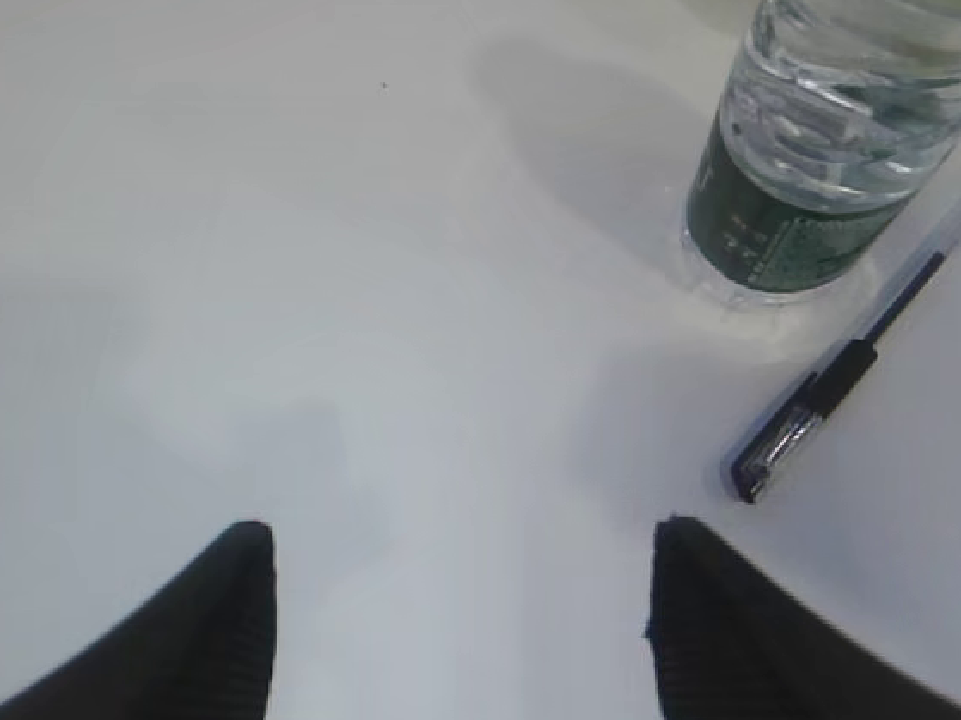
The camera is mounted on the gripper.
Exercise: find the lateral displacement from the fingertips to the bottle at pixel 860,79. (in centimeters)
right by 8.8

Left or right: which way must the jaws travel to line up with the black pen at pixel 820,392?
right

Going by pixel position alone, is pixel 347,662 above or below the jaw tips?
below

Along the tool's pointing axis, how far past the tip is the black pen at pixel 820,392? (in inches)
6.4

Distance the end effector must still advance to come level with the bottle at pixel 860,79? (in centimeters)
9.7

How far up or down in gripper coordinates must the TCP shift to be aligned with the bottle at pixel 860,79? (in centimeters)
up by 6.2

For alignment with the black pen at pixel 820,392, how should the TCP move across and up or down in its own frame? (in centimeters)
right by 12.3 / down by 4.2

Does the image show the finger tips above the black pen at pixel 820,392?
no

